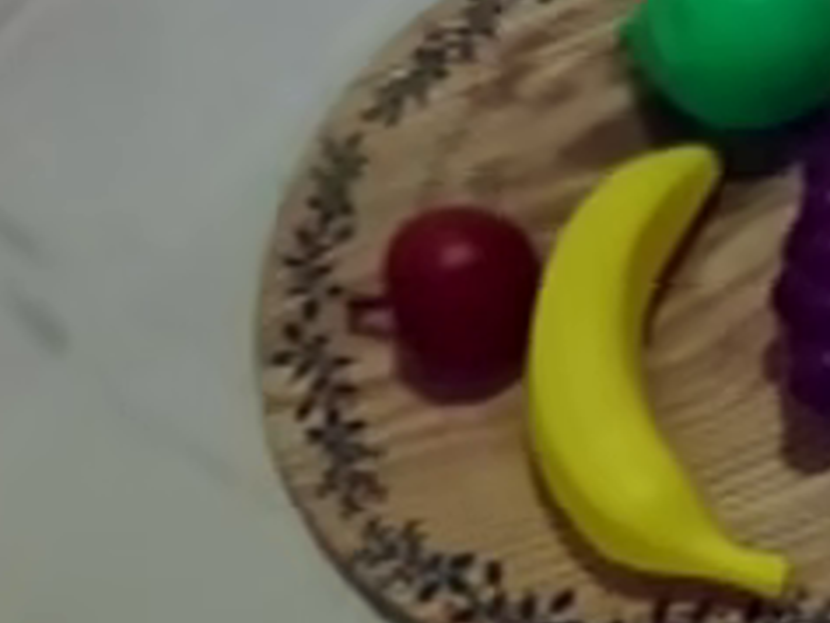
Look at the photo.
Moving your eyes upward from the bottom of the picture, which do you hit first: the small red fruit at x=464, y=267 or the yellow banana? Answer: the yellow banana
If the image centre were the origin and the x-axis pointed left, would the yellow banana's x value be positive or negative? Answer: negative
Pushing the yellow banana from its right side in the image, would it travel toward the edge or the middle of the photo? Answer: the middle
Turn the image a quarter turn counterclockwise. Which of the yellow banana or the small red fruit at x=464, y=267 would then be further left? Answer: the small red fruit
